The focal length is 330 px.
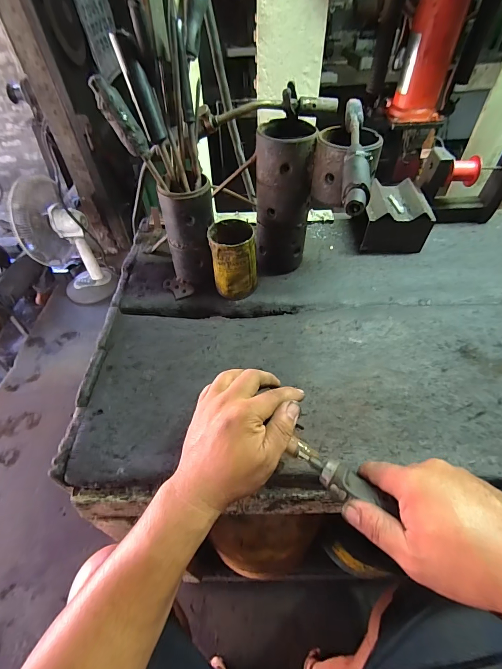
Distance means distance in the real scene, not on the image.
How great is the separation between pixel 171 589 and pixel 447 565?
0.224m

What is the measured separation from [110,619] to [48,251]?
2.187m

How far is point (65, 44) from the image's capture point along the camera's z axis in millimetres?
1425

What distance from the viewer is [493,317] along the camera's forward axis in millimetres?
547

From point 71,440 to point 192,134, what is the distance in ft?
1.497

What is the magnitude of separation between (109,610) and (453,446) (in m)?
0.407

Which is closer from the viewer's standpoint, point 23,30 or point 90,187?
point 23,30

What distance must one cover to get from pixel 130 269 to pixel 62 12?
1579mm

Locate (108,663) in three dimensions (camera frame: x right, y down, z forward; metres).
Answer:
(-0.111, 0.255, 0.254)

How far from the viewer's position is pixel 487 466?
0.394 metres

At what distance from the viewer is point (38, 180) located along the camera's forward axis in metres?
1.626

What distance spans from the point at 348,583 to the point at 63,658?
3.287ft

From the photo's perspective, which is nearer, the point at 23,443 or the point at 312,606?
the point at 312,606

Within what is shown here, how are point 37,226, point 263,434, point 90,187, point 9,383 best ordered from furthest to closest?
point 90,187 → point 37,226 → point 9,383 → point 263,434

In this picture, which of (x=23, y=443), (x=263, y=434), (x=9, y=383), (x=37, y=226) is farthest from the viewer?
(x=37, y=226)

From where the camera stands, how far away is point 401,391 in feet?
1.532

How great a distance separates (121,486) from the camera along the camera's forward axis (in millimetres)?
401

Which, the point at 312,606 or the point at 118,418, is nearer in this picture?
the point at 118,418

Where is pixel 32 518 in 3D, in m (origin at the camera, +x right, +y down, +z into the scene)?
(-0.719, 0.609, 1.080)

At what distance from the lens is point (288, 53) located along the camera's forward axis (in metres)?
0.631

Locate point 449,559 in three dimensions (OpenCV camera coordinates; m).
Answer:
(0.140, 0.159, 0.231)

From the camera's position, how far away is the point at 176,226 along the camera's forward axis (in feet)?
1.692

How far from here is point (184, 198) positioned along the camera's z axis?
475mm
